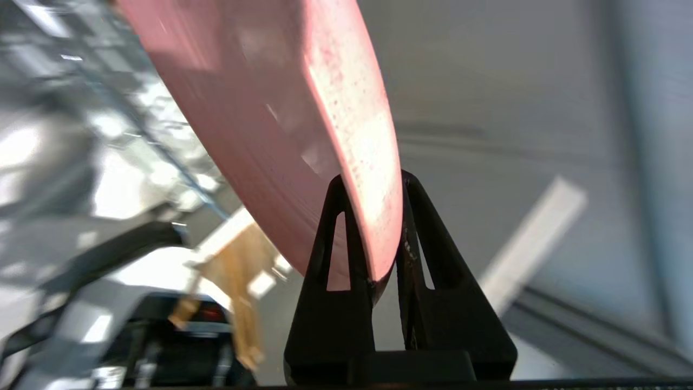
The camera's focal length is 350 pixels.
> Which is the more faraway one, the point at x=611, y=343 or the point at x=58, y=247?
The point at x=58, y=247.
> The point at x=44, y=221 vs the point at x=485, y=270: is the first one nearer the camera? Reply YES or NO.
NO.
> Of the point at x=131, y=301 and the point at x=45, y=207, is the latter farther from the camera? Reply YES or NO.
YES.
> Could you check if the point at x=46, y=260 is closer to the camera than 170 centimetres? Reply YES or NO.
YES.
